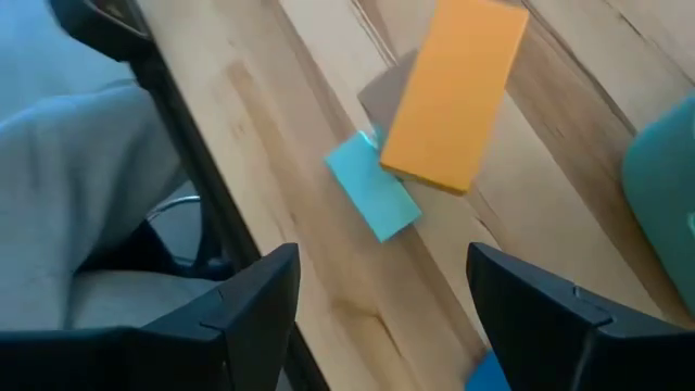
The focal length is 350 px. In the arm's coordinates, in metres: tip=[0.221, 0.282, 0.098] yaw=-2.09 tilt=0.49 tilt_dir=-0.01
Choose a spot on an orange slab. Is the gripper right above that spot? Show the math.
Orange slab: at (455, 91)
Going straight down, the gripper lands at: (416, 237)
Offset right in the image ≈ 0.020 m
Offset up in the image ≈ 0.052 m
Image right, in the arm's axes = (cos(yaw), sin(yaw)) = (cos(-2.09), sin(-2.09)) = (-0.496, -0.868)
Image up, in the arm's axes = (-sin(yaw), cos(yaw)) = (0.868, -0.496)
Move = offset right · image right + offset up · image up = 0.020 · (-0.496, -0.868) + 0.052 · (0.868, -0.496) = (0.035, -0.043) m
Goal = tip + move = (0.221, 0.282) + (0.035, -0.043) = (0.256, 0.239) m
Length of the move = √(0.035² + (-0.043)²) = 0.055 m
Lined up (within 0.02 m)? 0.055 ≥ 0.02, so no
